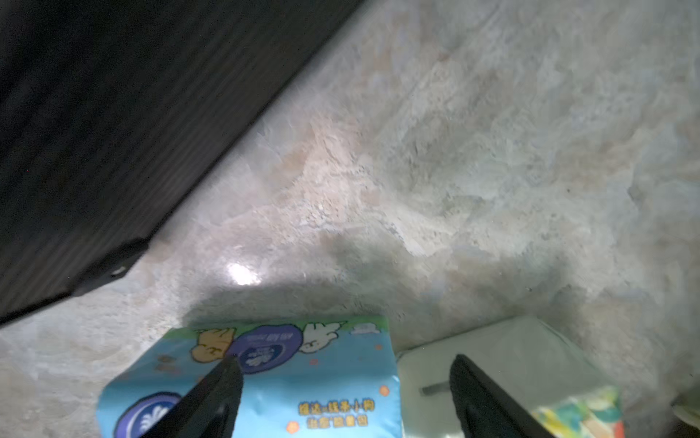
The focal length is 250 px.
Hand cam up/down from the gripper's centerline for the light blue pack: Down.
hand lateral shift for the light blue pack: Left by 1.3 cm.
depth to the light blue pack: 11.6 cm.
